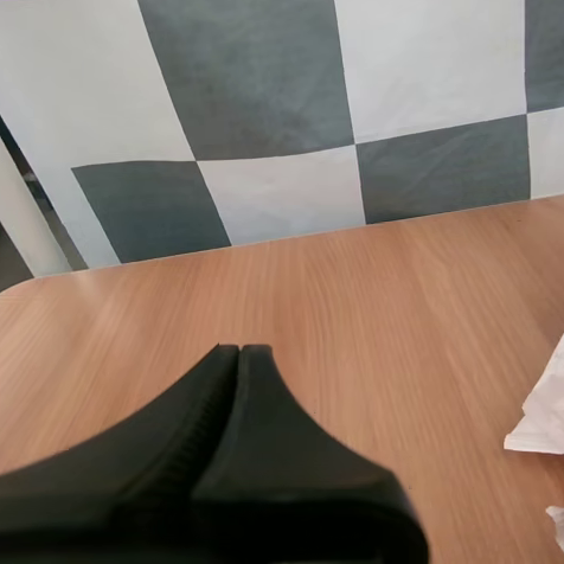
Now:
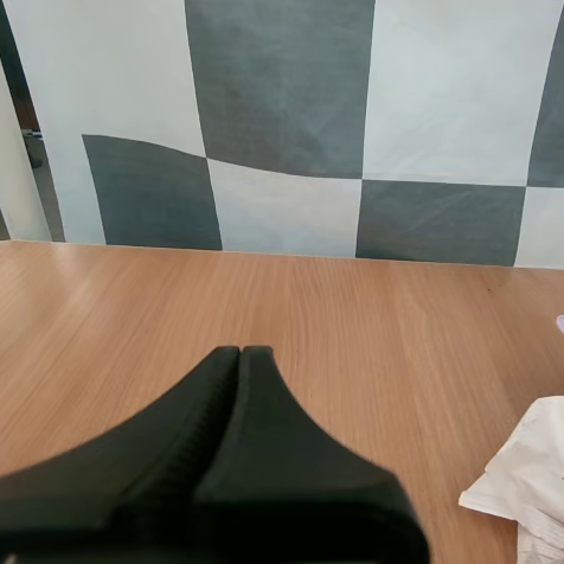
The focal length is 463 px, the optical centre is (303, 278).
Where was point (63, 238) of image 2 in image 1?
[84, 266]
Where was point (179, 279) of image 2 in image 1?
[196, 282]
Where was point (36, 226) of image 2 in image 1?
[55, 261]
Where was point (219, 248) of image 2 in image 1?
[229, 244]
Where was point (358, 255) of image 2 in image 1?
[368, 221]
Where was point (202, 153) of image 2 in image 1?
[190, 157]
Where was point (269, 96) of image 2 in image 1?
[244, 82]
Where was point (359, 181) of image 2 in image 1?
[353, 147]
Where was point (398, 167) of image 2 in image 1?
[389, 124]
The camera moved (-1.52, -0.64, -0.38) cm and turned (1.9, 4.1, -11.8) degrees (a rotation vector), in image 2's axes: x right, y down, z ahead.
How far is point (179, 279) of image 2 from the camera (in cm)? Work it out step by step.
Match in image 1: (196, 282)
Lens distortion: small
Without the rotation = (196, 282) rotated by (-1.9, -4.1, 11.8) degrees = (161, 272)
Shift in x = 161 − 179 = -18 px
Pixels from centre = 161 − 303 = -142 px
Depth = (focal length × move right − pixels from centre × move ahead) ÷ shift = (463 × (-1.52) − (-142) × (-0.38)) ÷ (-18) = (-703.76 − 53.96) ÷ (-18) = -757.72 ÷ (-18) = 42.1 cm
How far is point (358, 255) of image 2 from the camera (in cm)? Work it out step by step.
Match in image 1: (368, 221)
Lens distortion: small
Without the rotation = (368, 221) rotated by (-1.9, -4.1, 11.8) degrees = (343, 248)
Shift in x = 343 − 358 = -15 px
Pixels from centre = 343 − 303 = 40 px
Depth = (focal length × move right − pixels from centre × move ahead) ÷ shift = (463 × (-1.52) − 40 × (-0.38)) ÷ (-15) = (-703.76 − (-15.2)) ÷ (-15) = -688.56 ÷ (-15) = 45.9 cm
